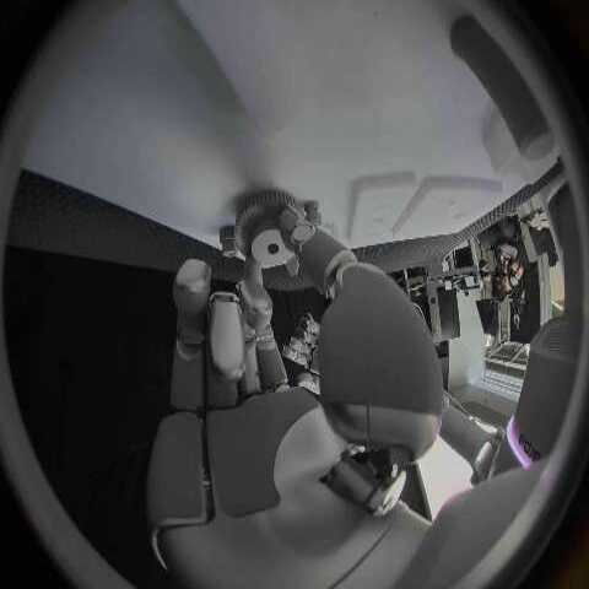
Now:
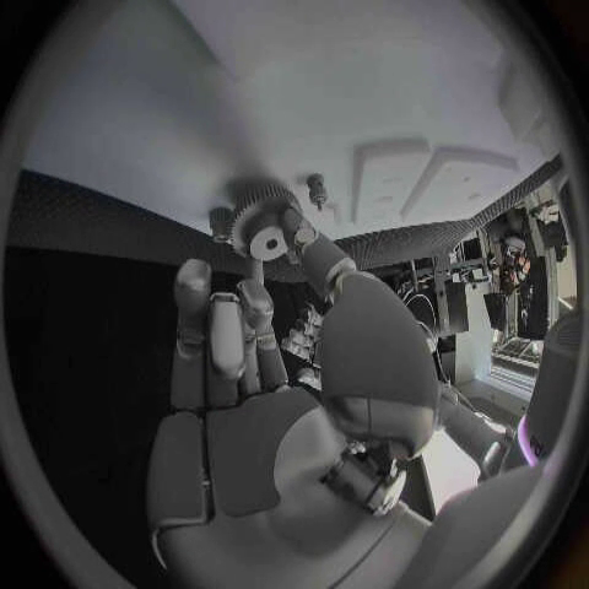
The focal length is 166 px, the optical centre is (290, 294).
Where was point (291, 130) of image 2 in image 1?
[297, 167]
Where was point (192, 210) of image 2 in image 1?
[201, 226]
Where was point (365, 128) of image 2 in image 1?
[360, 165]
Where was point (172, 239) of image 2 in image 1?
[178, 250]
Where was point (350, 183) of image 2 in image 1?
[346, 207]
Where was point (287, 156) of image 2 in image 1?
[292, 186]
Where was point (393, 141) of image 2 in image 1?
[385, 175]
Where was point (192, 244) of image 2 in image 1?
[196, 255]
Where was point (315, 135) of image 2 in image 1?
[318, 171]
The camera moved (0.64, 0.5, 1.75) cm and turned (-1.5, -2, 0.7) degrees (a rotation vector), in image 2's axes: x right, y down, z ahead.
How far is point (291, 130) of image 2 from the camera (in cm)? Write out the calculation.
In image 1: (297, 167)
Lens distortion: too large to triangulate
Estimated depth: about 7.5 cm
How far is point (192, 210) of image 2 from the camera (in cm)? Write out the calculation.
In image 1: (201, 226)
Lens distortion: too large to triangulate
Estimated depth: about 12.3 cm
